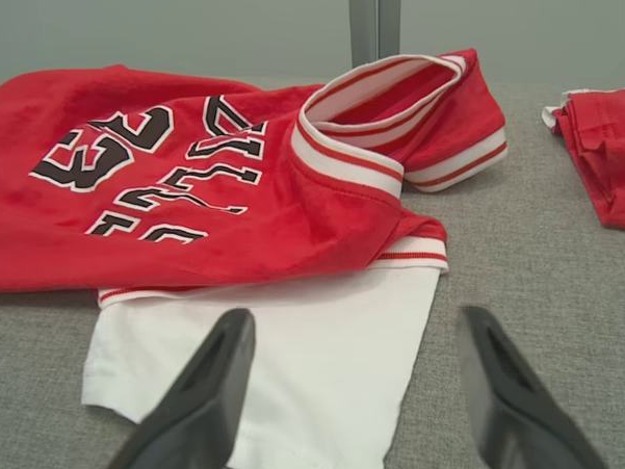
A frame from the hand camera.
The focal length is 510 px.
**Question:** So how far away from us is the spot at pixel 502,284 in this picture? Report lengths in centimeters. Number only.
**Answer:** 22.8

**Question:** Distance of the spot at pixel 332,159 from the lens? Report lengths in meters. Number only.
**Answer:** 0.229

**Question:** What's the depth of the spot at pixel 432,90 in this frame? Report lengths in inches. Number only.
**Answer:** 10.7

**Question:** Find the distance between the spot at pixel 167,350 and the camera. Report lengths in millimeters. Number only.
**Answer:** 211

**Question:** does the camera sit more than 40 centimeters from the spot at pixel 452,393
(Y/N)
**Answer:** N

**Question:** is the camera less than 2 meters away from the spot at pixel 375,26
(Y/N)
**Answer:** Y

